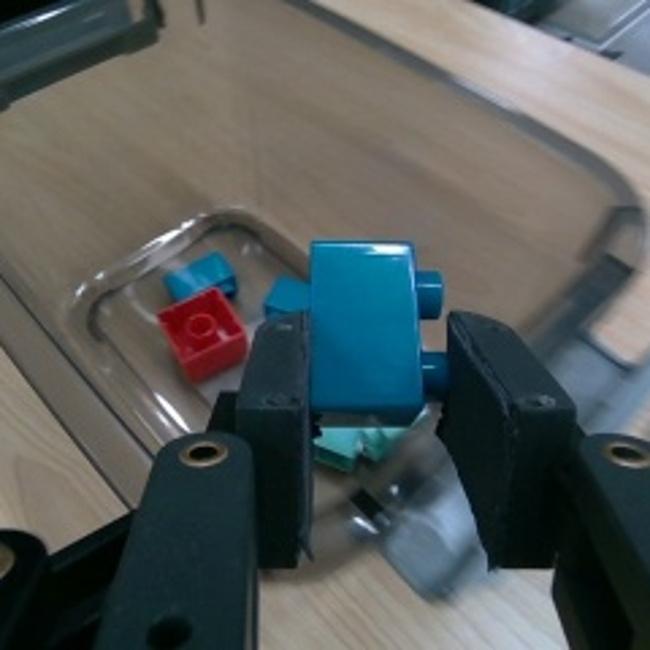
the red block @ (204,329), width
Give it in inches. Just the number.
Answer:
1.3
